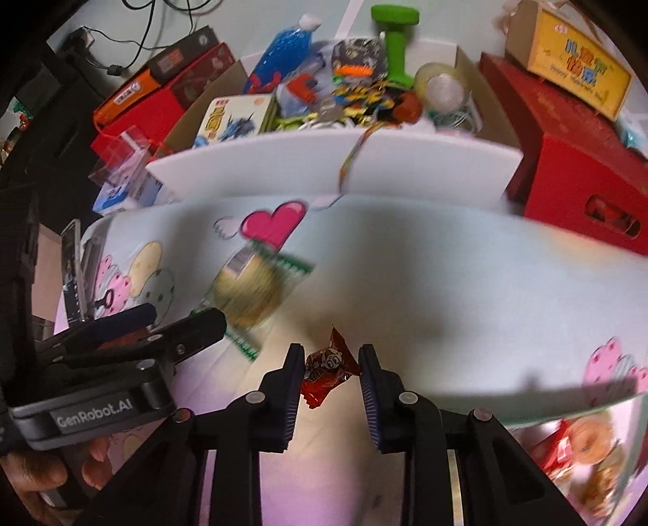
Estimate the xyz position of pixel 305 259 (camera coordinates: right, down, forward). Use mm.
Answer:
(-17, -19, 183)

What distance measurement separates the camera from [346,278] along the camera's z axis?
0.17 meters

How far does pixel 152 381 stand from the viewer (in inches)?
2.59

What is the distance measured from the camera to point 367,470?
0.13m

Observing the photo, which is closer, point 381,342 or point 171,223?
point 381,342

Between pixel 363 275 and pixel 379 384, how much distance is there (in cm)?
9.7

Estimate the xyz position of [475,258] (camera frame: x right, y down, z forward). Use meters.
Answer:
(0.109, -0.020, 0.161)

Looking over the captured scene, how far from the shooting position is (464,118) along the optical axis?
0.742ft

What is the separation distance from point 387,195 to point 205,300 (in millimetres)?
186

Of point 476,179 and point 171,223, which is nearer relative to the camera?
point 476,179

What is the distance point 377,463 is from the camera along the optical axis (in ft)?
0.43

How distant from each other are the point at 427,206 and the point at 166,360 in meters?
0.20

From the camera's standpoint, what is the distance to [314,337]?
0.17m

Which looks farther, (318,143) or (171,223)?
(171,223)

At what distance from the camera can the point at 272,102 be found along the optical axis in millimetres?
272

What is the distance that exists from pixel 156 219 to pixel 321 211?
0.683 feet

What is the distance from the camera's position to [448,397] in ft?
0.45
